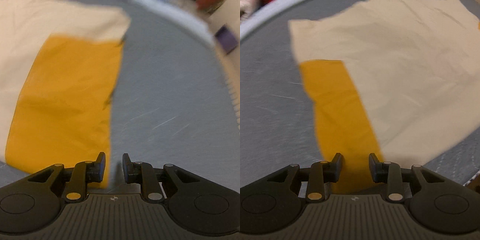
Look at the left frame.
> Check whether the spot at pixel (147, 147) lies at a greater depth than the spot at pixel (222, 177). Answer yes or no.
No
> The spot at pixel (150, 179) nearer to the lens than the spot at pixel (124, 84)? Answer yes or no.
Yes
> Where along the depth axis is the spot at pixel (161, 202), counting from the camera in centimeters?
5.3 centimetres
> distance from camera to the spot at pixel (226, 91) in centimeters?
46.5 centimetres
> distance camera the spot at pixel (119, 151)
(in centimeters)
20.0 centimetres
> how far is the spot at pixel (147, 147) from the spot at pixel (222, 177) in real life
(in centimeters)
26.7 centimetres
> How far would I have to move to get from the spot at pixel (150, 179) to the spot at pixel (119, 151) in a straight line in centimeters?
12.8 centimetres
